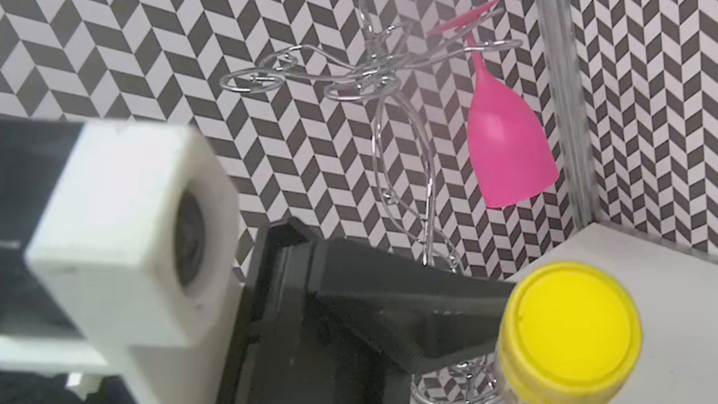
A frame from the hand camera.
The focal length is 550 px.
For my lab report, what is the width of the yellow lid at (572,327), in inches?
About 1.3 inches.
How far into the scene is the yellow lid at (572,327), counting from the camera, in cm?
Depth: 13.4 centimetres.
